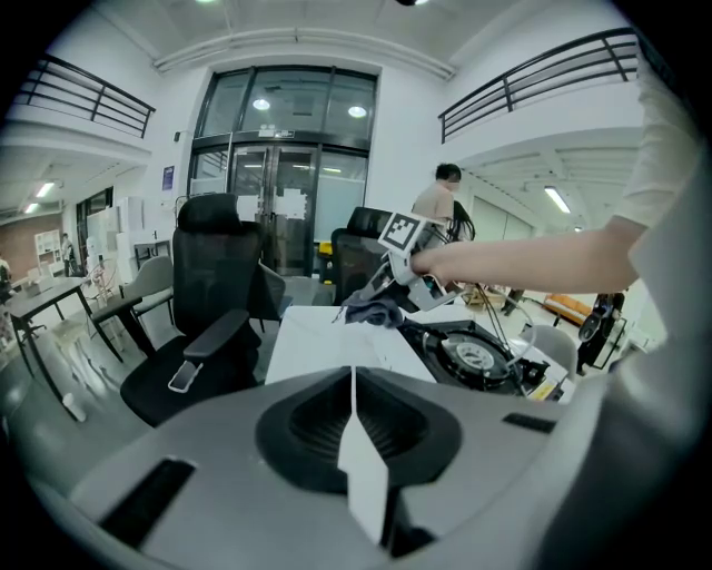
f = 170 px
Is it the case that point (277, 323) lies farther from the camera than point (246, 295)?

yep

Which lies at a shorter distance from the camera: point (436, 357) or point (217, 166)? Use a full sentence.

Checking point (436, 357) against point (217, 166), the one with less depth is point (436, 357).

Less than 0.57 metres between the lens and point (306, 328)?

yep

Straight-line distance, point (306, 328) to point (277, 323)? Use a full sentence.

The distance from point (306, 328) to point (277, 323) is 1.52 metres.

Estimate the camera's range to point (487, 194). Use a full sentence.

Looking through the camera, point (487, 194) is about 3.00 metres away.

